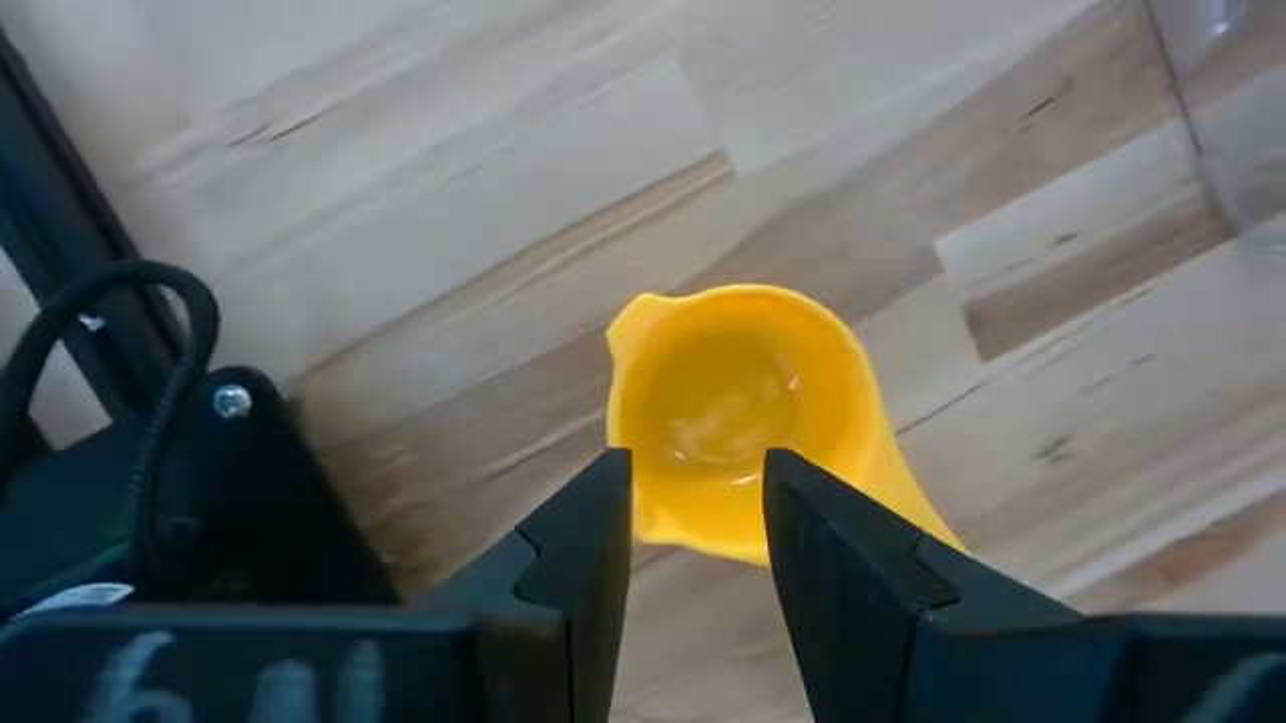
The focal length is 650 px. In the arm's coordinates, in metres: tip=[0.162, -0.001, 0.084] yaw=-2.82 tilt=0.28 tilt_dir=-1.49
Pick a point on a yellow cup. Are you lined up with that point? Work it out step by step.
Yellow cup: pixel (744, 378)
Going straight down, the gripper lands at: (662, 406)
Error right in the image ≈ 0.026 m
Error up in the image ≈ 0.008 m
Image right, in the arm's axes = (cos(yaw), sin(yaw)) = (cos(-2.82), sin(-2.82)) = (-0.949, -0.316)
Image up, in the arm's axes = (-sin(yaw), cos(yaw)) = (0.316, -0.949)
Move = error right × image right + error up × image up = 0.026 × (-0.949, -0.316) + 0.008 × (0.316, -0.949) = (-0.022, -0.016) m
Goal = tip + move = (0.162, -0.001) + (-0.022, -0.016) = (0.140, -0.017) m
Distance to move = √((-0.022)² + (-0.016)²) = 0.027 m
Lined up (within 0.02 m)? 0.027 ≥ 0.02, so no
